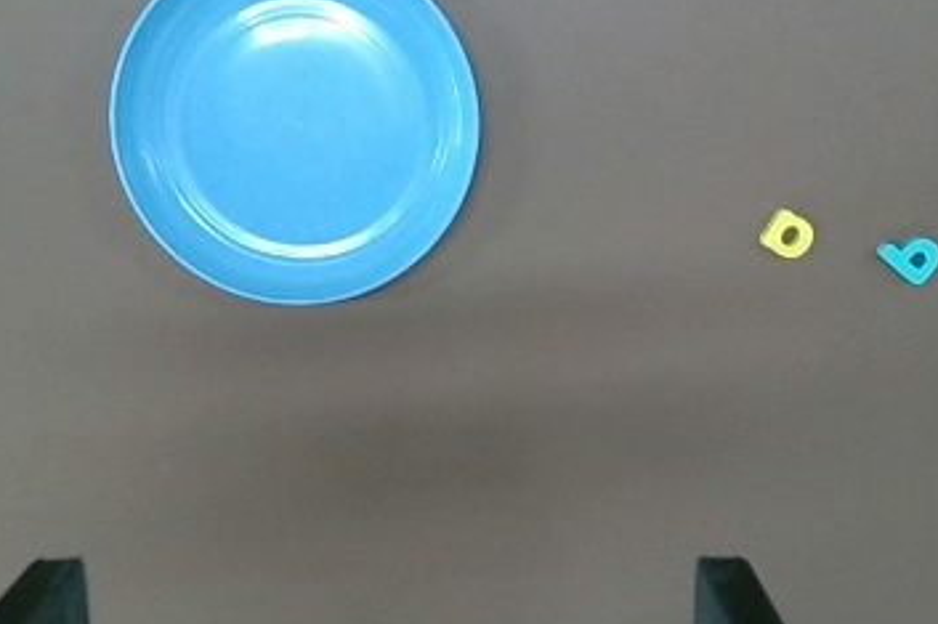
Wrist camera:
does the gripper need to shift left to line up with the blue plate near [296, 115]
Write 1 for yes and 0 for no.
1
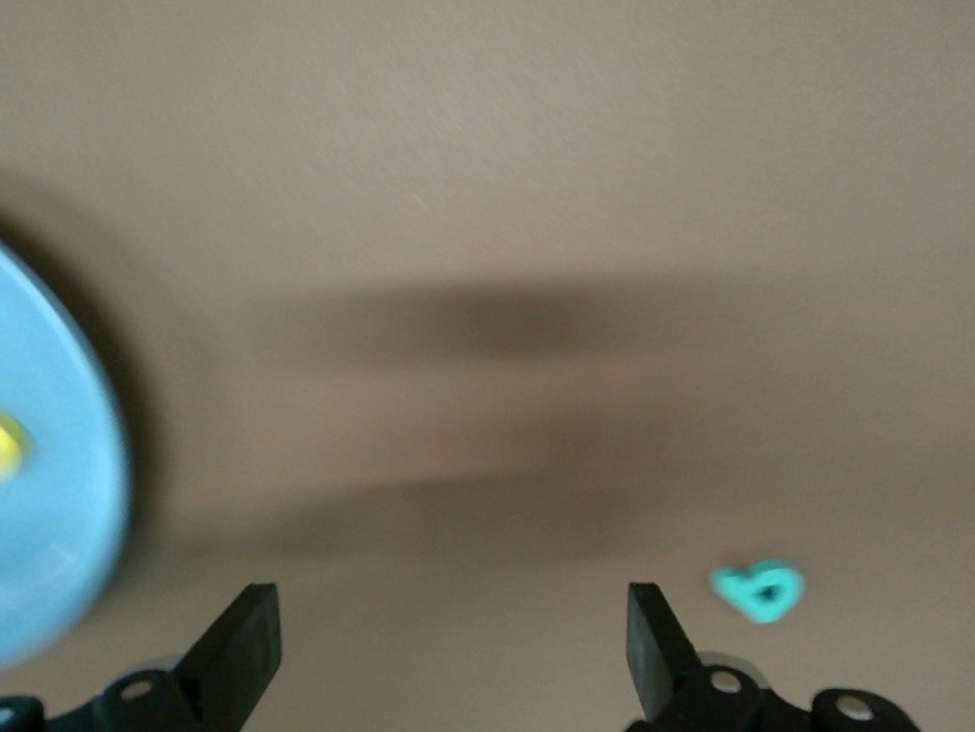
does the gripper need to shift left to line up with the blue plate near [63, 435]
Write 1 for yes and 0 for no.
1
